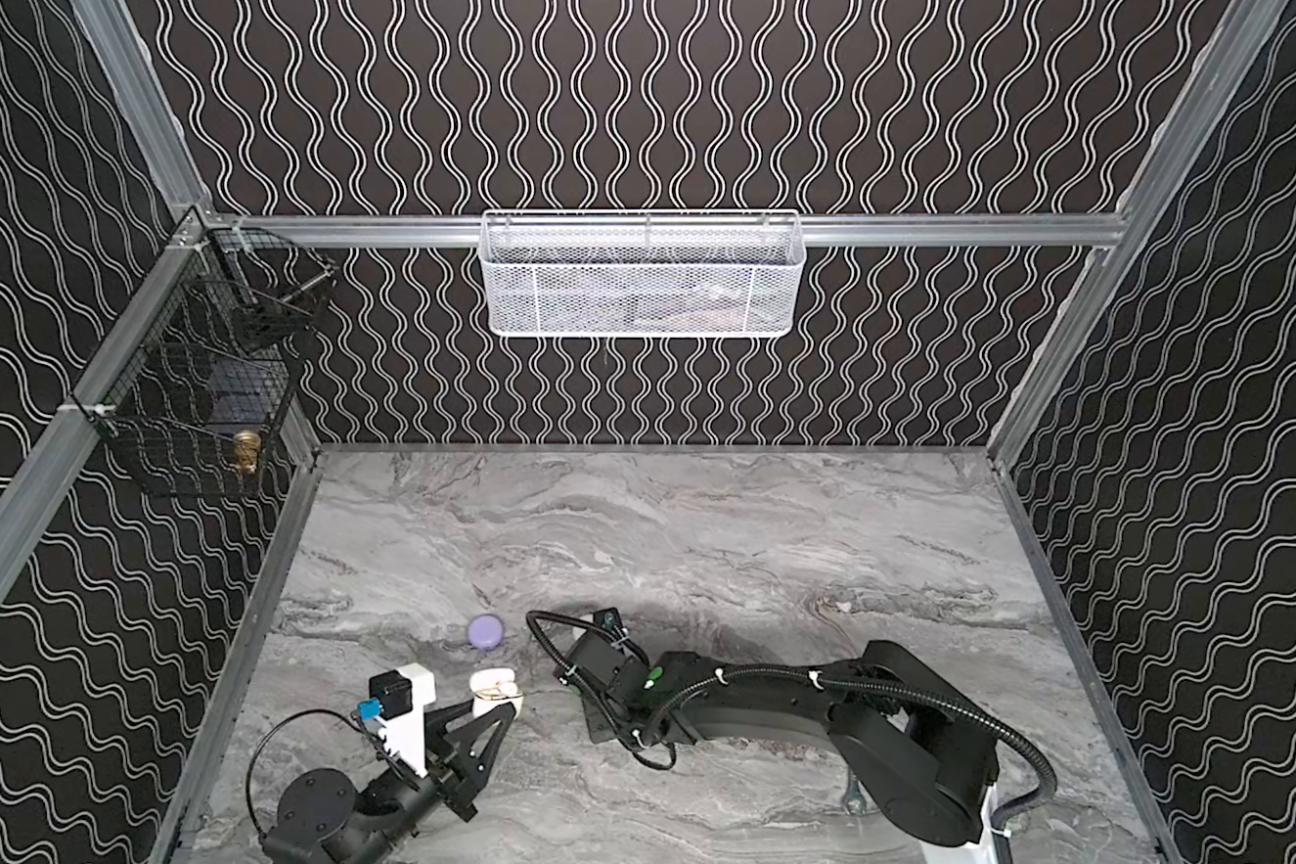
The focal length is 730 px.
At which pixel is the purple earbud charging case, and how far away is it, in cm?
(486, 632), 100.4 cm
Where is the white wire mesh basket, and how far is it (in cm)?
(558, 275), 103.8 cm
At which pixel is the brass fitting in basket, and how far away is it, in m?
(245, 441), 0.832 m
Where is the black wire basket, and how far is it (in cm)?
(196, 395), 95.8 cm
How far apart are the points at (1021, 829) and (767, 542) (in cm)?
48.8
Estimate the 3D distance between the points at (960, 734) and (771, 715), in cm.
13.7
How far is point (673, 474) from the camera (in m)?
1.19
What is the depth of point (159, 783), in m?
0.89
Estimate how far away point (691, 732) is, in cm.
66.1
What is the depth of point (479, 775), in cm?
67.5
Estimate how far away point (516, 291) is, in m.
0.88
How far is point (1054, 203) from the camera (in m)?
0.94
